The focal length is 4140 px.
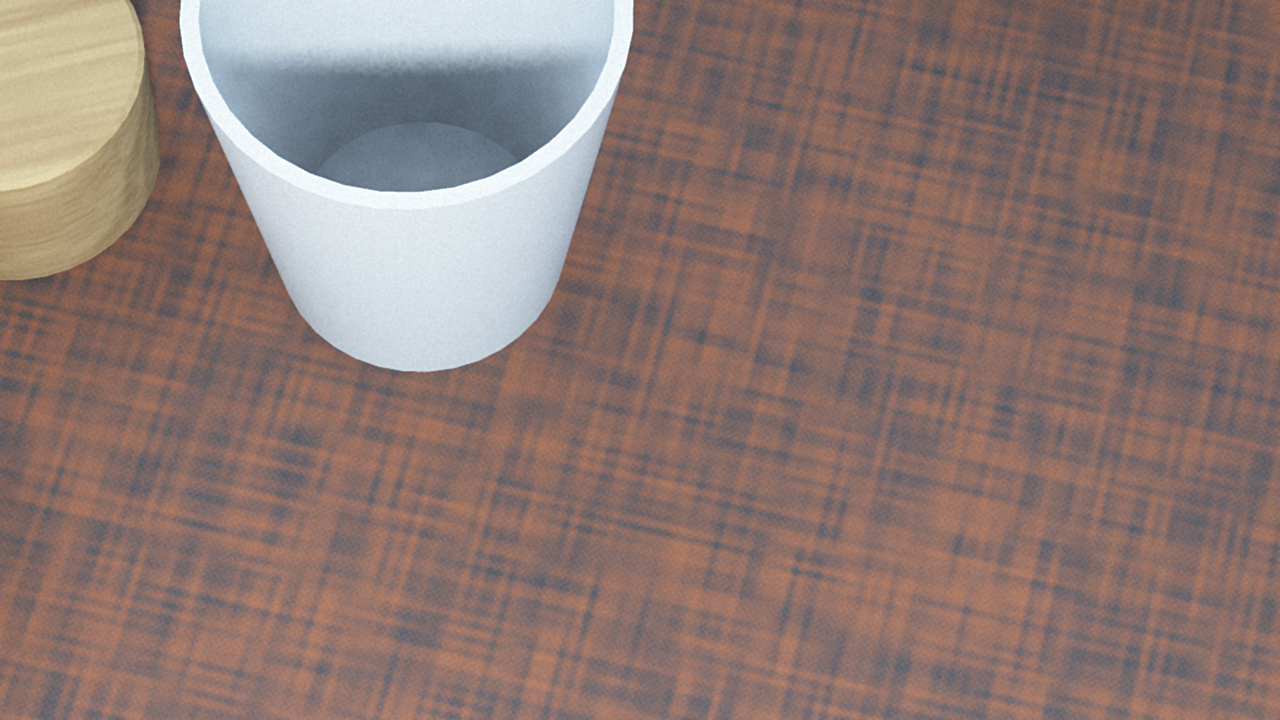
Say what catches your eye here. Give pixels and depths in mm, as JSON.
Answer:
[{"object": "cup", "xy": [412, 134], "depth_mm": 755}]

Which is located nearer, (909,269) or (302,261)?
(302,261)

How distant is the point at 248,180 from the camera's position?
2.235ft

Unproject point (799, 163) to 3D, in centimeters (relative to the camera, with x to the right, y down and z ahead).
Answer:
(2.9, -3.6, 75.9)

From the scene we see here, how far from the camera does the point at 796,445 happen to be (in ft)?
2.406

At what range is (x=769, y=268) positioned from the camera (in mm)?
749

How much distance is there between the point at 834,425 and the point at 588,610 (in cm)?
5.6

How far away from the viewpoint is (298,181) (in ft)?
2.173

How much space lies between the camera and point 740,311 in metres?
0.745

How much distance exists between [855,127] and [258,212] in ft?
0.406

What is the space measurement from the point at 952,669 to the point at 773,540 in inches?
1.53

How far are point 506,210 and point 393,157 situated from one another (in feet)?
0.278

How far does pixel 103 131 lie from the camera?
71.9 cm

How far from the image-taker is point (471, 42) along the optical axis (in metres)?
0.735

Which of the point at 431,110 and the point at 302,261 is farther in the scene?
the point at 431,110

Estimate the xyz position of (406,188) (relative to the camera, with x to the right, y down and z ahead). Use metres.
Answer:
(-0.042, -0.031, 0.750)

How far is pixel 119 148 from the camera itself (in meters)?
0.725
